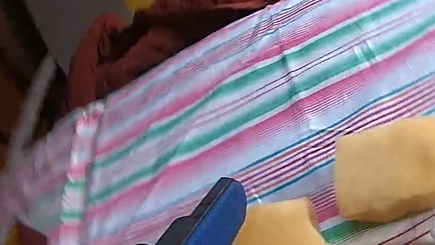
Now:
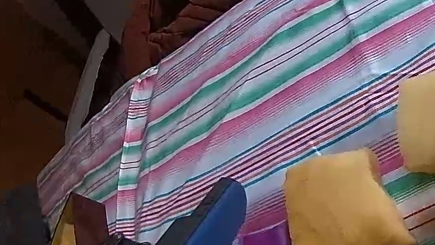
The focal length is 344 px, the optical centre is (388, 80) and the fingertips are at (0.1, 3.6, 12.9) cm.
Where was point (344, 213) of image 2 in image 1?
out of view
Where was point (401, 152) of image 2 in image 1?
[337, 202]
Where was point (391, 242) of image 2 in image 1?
out of view
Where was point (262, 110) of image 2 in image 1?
[206, 157]
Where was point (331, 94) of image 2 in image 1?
[272, 146]
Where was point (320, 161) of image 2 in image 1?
[264, 207]
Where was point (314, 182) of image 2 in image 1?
[258, 226]
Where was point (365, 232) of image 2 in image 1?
out of view
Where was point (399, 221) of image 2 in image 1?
out of view
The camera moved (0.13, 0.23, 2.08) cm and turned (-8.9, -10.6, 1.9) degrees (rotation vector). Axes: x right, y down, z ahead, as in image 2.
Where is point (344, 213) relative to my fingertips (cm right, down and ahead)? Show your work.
In image 1: out of view, so can't triangulate
Depth: about 16.7 cm
Right of the camera: about -2.2 cm
Down from the camera: about 6.9 cm
From the fingertips = (right, down, depth) - fingertips = (-2.2, 6.9, 16.7) - (0.1, 3.6, 12.9) = (-2.3, 3.3, 3.8) cm
Would the fingertips close on that exact spot? no
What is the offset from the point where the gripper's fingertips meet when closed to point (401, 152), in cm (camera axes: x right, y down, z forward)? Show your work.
In image 1: (337, 202)
Lens distortion: small
With the camera's turn undone = (337, 202) rotated by (8.9, 10.6, -1.9) degrees = (405, 144)
Shift in y = 144 - 152 = -8 px, too small to triangulate
Depth: about 17.9 cm
Right of the camera = (x - centre x) * depth / focal length = (401 - 388) * 17.9 / 344 = 0.7 cm
Down from the camera = (y - centre y) * depth / focal length = (152 - 80) * 17.9 / 344 = 3.7 cm
From the fingertips = (right, down, depth) - fingertips = (0.7, 3.7, 17.9) - (0.1, 3.6, 12.9) = (0.6, 0.1, 5.0) cm
Would the fingertips close on that exact spot? no
